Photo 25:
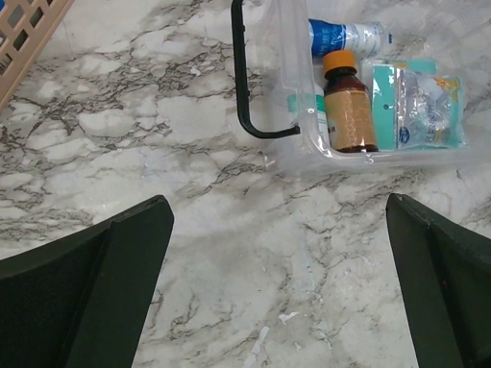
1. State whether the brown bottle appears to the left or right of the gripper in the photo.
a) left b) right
b
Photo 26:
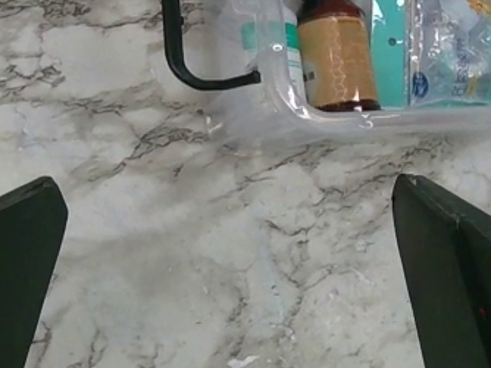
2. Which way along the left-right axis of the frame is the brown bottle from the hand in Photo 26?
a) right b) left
a
